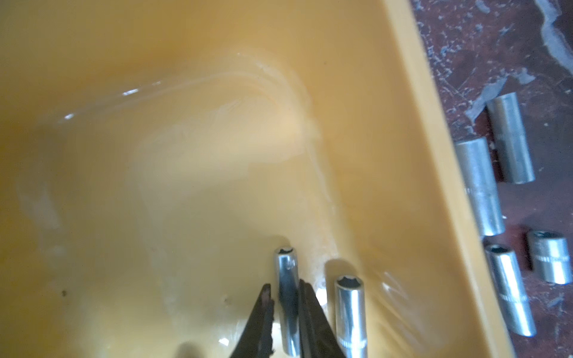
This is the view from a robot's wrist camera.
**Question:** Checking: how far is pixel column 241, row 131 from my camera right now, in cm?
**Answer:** It's 10.3 centimetres away.

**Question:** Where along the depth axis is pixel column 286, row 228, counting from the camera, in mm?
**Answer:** Approximately 106 millimetres.

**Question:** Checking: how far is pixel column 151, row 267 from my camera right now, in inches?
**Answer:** 4.0 inches or so.

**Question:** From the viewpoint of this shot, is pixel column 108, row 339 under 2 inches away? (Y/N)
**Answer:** N.

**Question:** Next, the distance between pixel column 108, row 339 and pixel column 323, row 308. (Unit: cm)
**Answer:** Just about 10.9 centimetres.

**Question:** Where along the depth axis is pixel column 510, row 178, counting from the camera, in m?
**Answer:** Maybe 0.115 metres.

